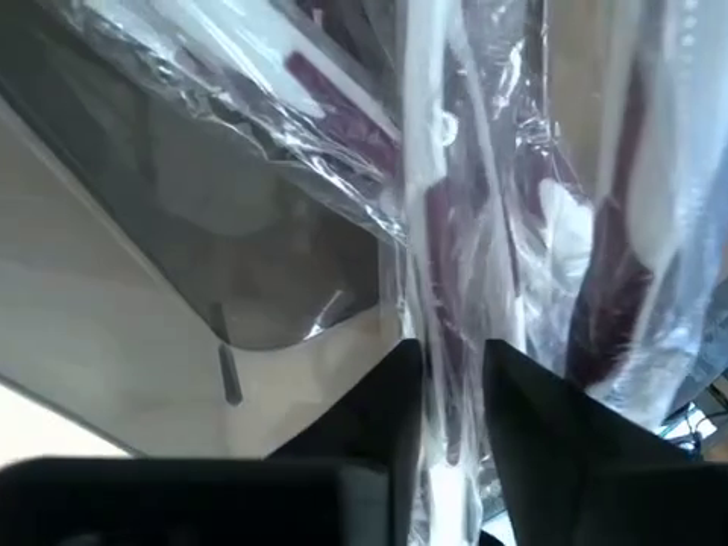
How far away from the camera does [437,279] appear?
10.8 cm

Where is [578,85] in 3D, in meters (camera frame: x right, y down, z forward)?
(0.055, -0.048, 0.122)

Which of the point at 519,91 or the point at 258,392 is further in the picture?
the point at 258,392

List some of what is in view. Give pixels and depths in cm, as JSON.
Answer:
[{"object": "wrapped toothbrush", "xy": [429, 273], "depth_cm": 10.8}]

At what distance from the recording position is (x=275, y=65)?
0.11 metres

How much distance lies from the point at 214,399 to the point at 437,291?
0.12 m

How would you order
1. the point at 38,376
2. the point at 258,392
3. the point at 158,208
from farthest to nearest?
the point at 258,392
the point at 38,376
the point at 158,208

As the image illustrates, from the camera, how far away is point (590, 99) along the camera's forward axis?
122 mm

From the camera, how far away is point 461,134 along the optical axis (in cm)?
11.1

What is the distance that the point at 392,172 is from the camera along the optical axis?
0.13 meters

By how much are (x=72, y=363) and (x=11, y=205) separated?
0.186 feet

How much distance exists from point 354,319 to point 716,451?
1377mm

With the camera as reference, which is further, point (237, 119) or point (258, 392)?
point (258, 392)

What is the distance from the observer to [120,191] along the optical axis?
120 mm

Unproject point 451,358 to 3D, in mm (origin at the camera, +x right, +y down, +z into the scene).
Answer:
(20, 19, 110)

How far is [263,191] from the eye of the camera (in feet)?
0.44

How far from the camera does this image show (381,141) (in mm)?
122

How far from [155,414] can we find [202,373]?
2.5 centimetres
